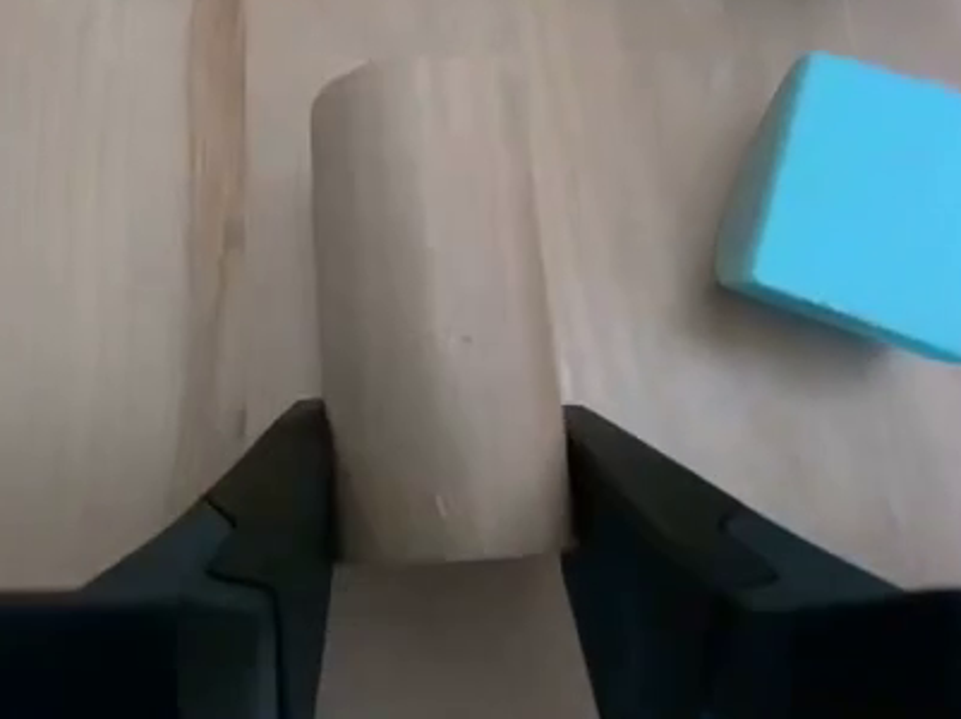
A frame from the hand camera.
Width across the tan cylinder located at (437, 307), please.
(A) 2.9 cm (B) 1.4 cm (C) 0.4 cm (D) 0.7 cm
(A) 2.9 cm

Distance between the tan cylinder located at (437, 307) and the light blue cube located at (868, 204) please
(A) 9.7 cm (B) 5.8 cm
(B) 5.8 cm

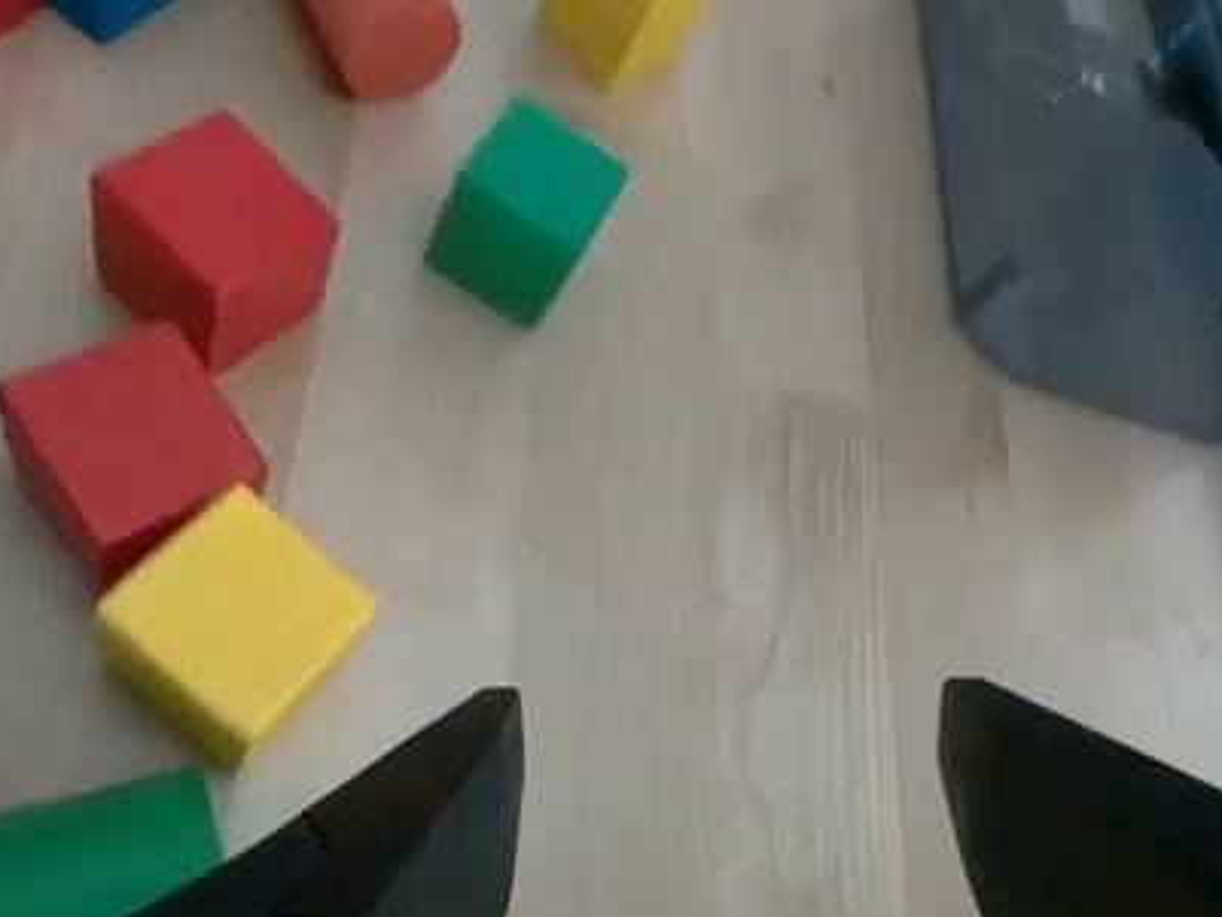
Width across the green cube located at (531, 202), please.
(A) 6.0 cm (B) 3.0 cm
(B) 3.0 cm

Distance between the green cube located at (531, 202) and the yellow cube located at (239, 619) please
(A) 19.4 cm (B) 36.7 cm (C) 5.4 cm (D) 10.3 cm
(D) 10.3 cm

